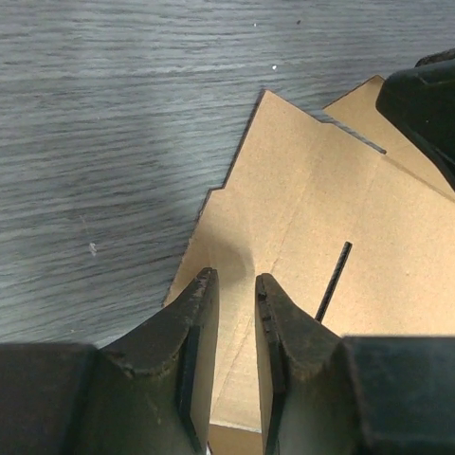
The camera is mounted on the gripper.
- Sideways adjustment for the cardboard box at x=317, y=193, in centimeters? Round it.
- right by 3 cm
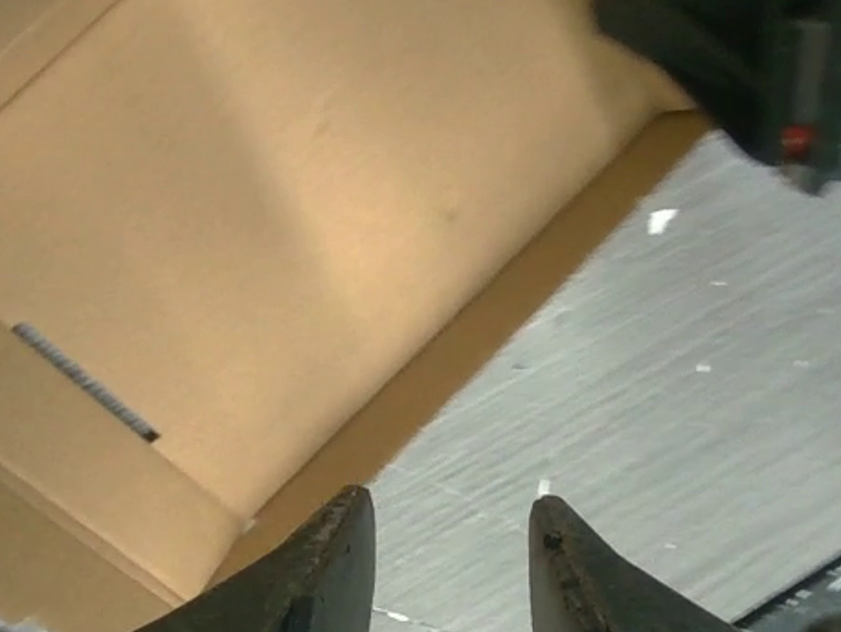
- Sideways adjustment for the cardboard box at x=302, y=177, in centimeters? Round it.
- left by 4 cm
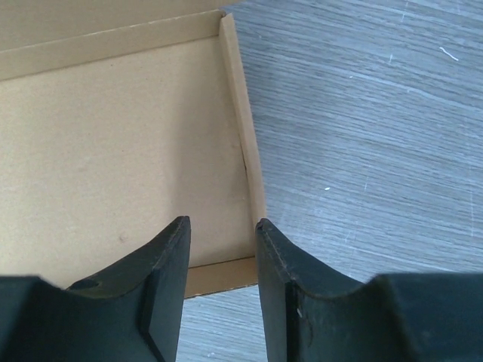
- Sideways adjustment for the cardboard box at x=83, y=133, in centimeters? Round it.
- left by 8 cm
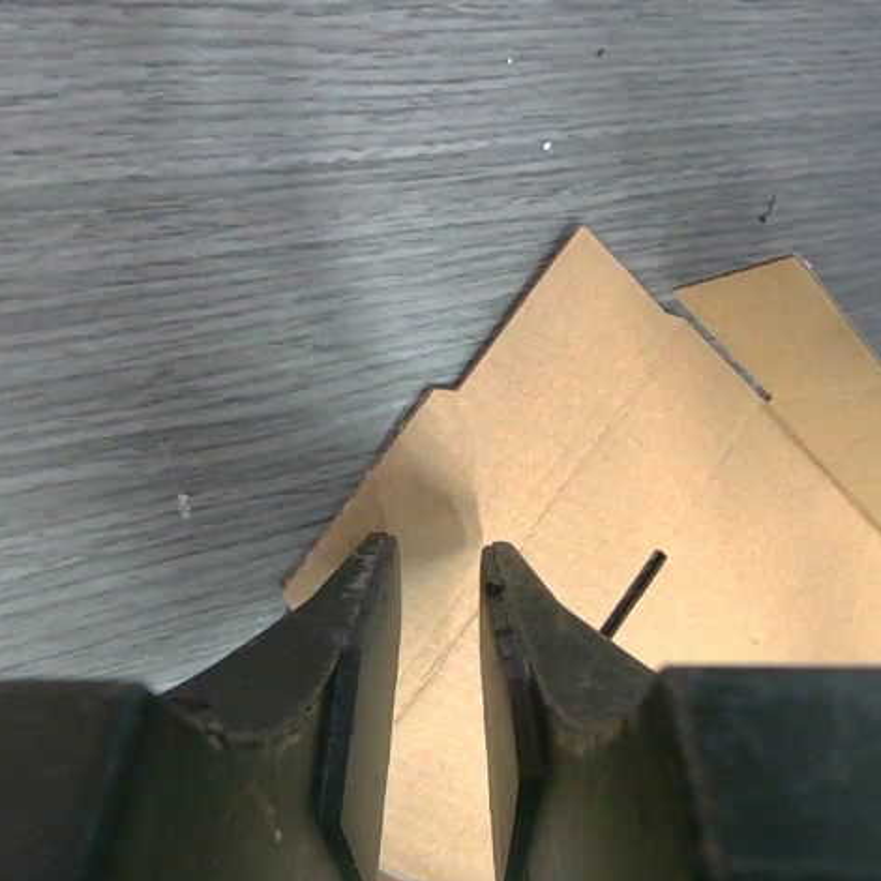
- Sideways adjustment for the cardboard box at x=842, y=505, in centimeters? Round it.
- right by 10 cm
